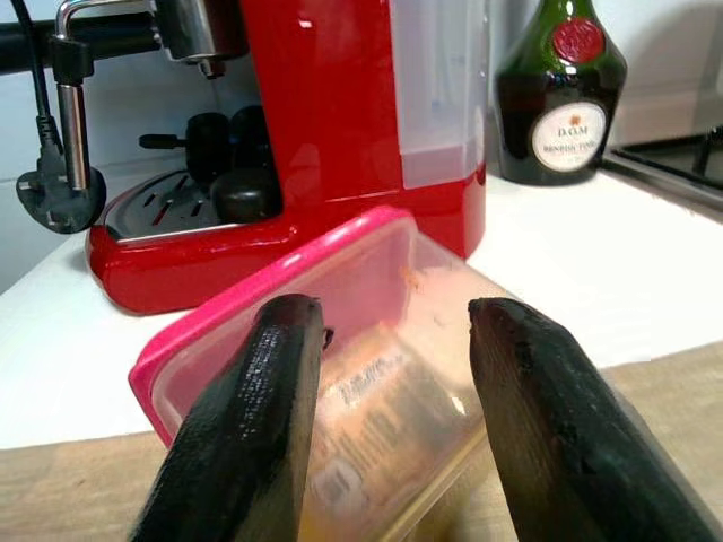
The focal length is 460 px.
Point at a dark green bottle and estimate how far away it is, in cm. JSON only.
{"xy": [560, 96], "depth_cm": 35.1}
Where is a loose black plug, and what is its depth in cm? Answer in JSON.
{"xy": [52, 199], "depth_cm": 27.7}
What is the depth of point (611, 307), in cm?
22.0
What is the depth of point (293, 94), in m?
0.225
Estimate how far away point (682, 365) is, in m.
0.177
